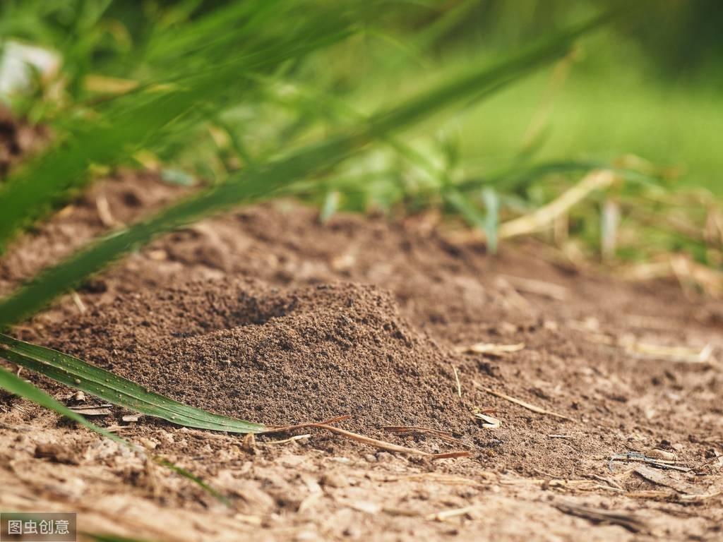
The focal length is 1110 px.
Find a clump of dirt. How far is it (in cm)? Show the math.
Location: (276, 352)
Edges: (56, 332), (452, 378)
Apparent span = √((452 − 56)² + (378 − 332)²) = 399 px
Real span ≈ 11.7 cm
Distance from the camera = focal length × real span ÷ apparent span = 1110 × 11.7 ÷ 399 = 32.5 cm
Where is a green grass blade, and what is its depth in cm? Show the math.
Location: (491, 217)
Edges: (490, 188), (493, 253)
Apparent span = √((493 − 490)² + (253 − 188)²) = 65 px
Real span ≈ 2.8 cm
Distance from the camera = focal length × real span ÷ apparent span = 1110 × 2.8 ÷ 65 = 47.8 cm
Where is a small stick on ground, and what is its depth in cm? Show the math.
Location: (366, 440)
Edges: (261, 432), (469, 455)
Apparent span = √((469 − 261)² + (455 − 432)²) = 209 px
Real span ≈ 5.8 cm
Distance from the camera = focal length × real span ÷ apparent span = 1110 × 5.8 ÷ 209 = 30.8 cm
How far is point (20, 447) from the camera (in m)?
0.285
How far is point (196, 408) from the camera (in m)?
0.303
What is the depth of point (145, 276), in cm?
39.2
